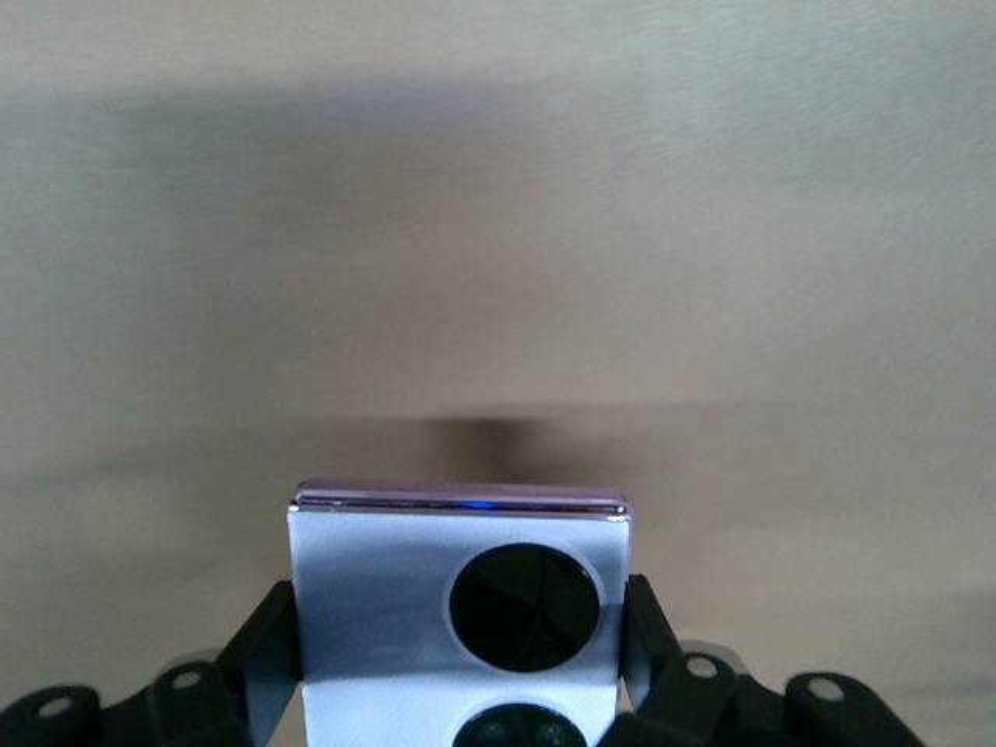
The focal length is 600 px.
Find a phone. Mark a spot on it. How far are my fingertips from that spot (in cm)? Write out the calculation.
Where the fingertips would meet: pixel (462, 595), depth ≈ 16.4 cm
Phone: pixel (461, 606), depth ≈ 12.6 cm
Forward = object depth - fingertip depth = 12.6 - 16.4 = -3.8 cm
Right of the fingertips ≈ 0.2 cm
Down from the fingertips ≈ -1.1 cm
Distance = √(forward² + right² + down²) = √((-3.8)² + 0.2² + (-1.1)²) = 4.0 cm
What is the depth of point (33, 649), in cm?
20.4
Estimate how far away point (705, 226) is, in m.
0.15
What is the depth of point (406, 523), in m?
0.12
